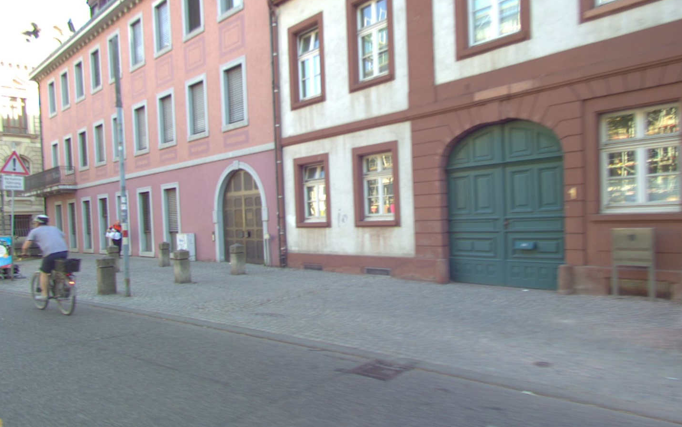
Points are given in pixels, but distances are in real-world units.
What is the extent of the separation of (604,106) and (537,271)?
3054mm

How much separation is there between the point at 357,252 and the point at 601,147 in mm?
6051

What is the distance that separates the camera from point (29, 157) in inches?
1590

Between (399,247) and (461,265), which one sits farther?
(399,247)

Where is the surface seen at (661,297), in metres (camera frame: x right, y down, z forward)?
(5.35, 1.37, 7.96)

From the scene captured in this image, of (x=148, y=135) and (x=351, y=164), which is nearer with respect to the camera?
(x=351, y=164)

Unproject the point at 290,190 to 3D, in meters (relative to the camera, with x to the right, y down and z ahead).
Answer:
(-1.48, -0.66, 13.97)

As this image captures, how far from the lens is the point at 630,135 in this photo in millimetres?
8340

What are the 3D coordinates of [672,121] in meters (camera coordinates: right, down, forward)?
(5.44, -1.47, 7.89)

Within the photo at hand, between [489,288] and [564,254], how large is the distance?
1.58m

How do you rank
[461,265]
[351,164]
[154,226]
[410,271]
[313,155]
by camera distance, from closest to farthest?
[461,265] → [410,271] → [351,164] → [313,155] → [154,226]

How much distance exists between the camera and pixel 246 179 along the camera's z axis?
624 inches

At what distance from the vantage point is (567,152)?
862 centimetres

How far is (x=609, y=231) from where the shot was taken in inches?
313

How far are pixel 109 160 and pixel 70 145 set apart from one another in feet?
22.2

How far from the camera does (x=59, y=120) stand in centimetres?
2833

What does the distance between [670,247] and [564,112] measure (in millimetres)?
2708

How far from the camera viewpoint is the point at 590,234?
26.7 ft

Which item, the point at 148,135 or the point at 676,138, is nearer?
the point at 676,138

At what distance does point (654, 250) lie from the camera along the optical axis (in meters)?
7.19

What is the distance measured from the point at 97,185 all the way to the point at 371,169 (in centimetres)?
1799

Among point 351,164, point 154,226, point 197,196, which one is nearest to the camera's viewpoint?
point 351,164

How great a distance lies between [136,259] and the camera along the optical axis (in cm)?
2149
